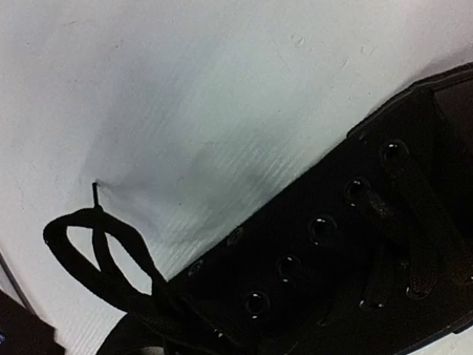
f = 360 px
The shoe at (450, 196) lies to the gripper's right.
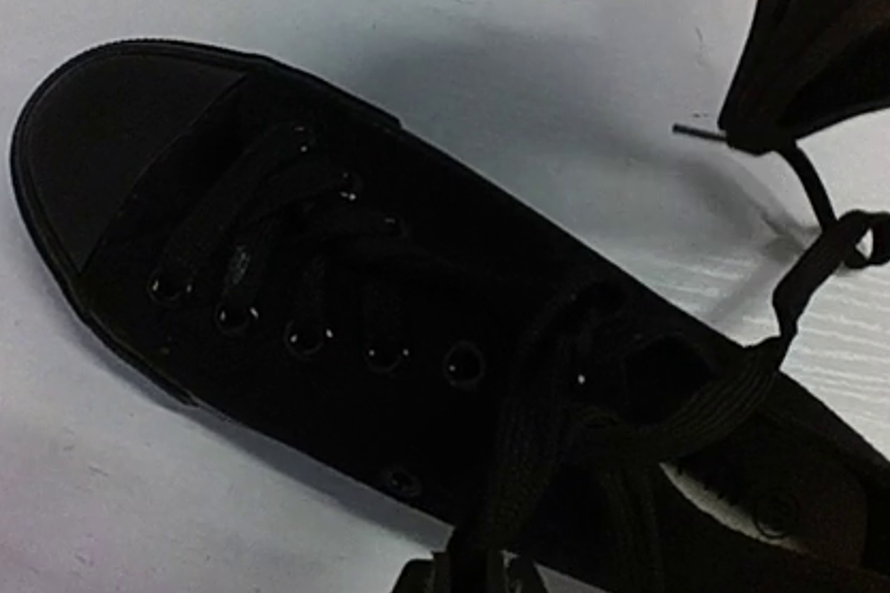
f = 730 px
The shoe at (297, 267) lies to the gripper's left.
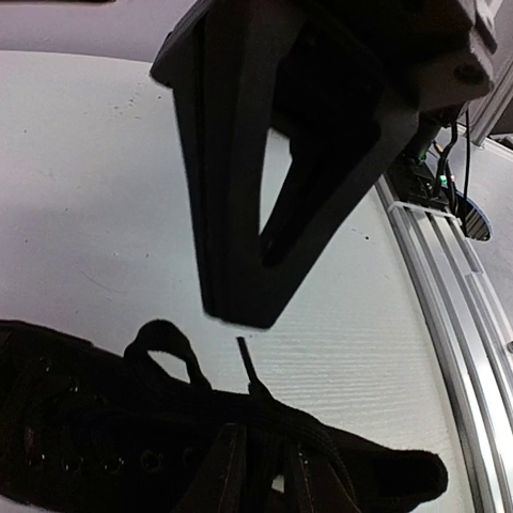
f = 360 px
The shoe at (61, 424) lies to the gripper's left.
